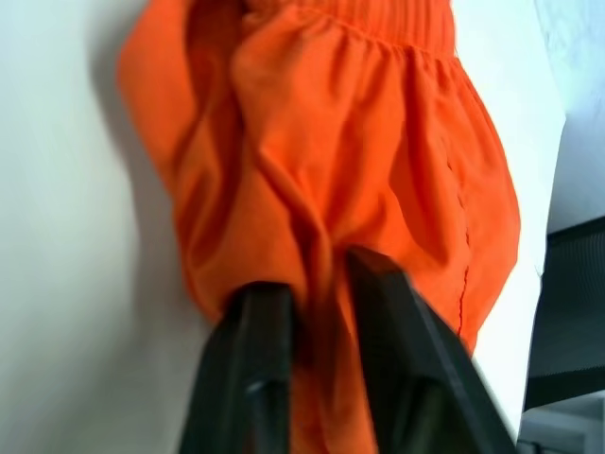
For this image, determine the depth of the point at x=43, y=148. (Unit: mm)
Approx. 79 mm
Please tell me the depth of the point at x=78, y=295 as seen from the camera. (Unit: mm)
Approx. 79 mm
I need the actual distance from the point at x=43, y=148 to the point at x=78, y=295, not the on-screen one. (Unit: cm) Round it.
Approx. 3 cm
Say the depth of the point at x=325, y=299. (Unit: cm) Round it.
Approx. 8 cm
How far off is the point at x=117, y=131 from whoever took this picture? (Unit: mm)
Approx. 87 mm
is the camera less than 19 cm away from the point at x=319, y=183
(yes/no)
Yes
